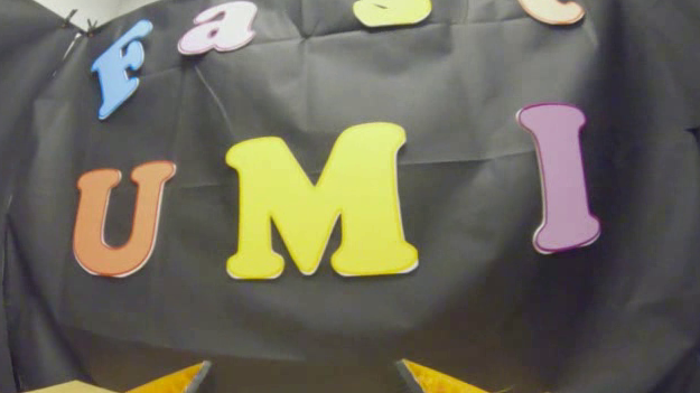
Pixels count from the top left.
1. Depth to the point at <380, 357>, please. Measure in cm. Just the number.
58.2
2. Depth to the point at <285, 335>, please. Measure in cm. Just the number.
60.1
3. Depth to the point at <226, 377>, please. Measure in cm. Just the number.
58.7
4. Depth to the point at <217, 69>, please. Measure in cm. Just the number.
81.1
5. Depth to the point at <525, 262>, please. Measure in cm. Just the number.
57.1
6. Depth to the point at <207, 9>, please. Measure in cm. Just the number.
90.8
7. Distance of the point at <464, 300> from the lens (cm)? Just the number.
57.9
